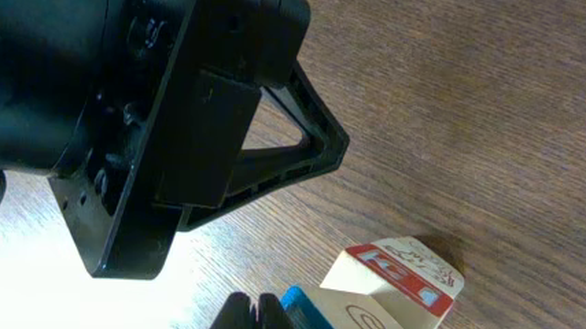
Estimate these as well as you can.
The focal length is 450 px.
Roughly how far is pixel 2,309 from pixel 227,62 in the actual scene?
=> 359 mm
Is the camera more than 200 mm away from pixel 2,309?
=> yes
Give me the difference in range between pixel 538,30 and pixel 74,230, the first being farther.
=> 97 mm
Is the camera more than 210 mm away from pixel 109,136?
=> no
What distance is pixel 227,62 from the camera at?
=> 81 mm
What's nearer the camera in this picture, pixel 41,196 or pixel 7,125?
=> pixel 7,125
